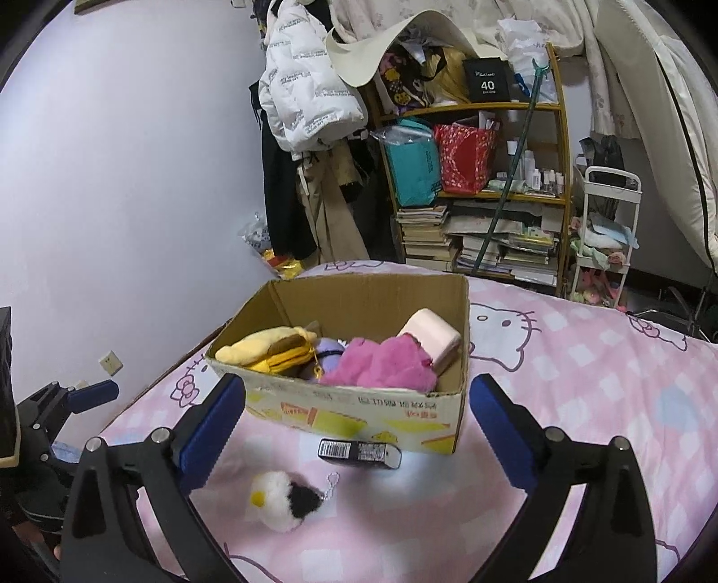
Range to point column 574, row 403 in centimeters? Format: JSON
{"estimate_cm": 21.5}

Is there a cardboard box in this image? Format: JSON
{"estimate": true}

